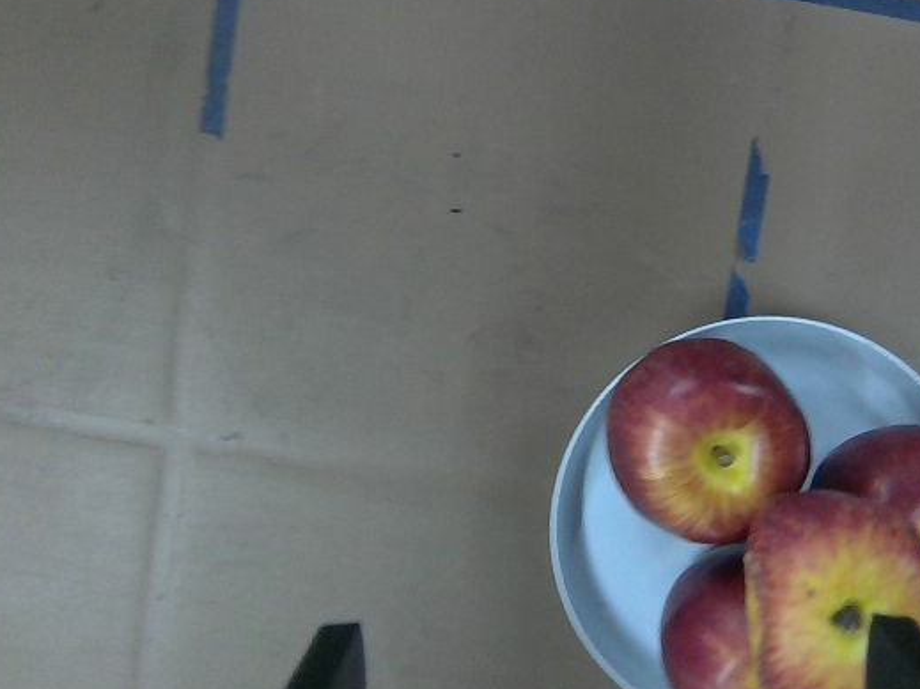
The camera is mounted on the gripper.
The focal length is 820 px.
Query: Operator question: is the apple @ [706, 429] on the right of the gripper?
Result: yep
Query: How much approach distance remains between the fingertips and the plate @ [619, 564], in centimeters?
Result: Looks like 19.3 centimeters.
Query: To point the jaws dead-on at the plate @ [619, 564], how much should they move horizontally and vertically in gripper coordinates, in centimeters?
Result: Go 1.7 centimeters right and 5.8 centimeters down.
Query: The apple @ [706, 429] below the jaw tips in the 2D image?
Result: Nope.
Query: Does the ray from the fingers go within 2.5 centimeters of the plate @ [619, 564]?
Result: nope
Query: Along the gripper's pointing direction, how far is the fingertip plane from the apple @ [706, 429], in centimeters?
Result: 13.3 centimeters or so.
